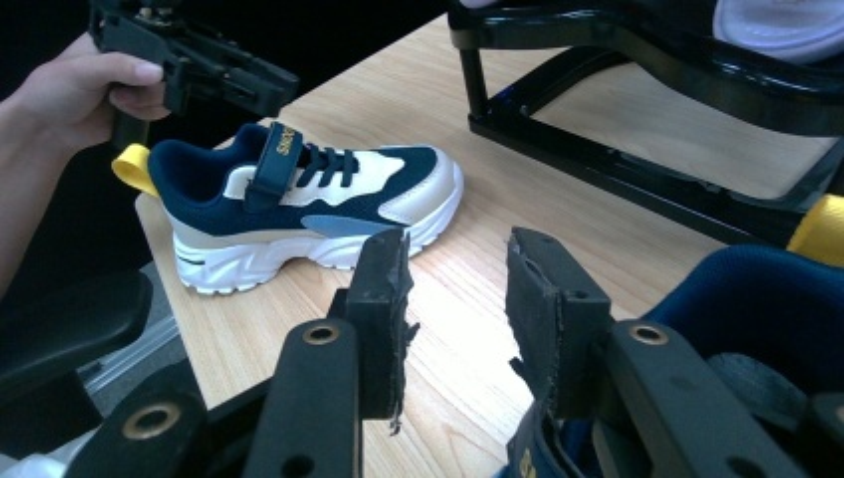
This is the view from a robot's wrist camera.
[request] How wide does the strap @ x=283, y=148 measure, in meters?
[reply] about 0.019 m
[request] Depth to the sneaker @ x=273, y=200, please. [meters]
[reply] about 0.269 m
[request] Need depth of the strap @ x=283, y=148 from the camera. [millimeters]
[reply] about 268 mm
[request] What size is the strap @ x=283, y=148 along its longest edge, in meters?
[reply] about 0.057 m
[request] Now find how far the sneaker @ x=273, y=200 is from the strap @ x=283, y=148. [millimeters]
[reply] about 33 mm
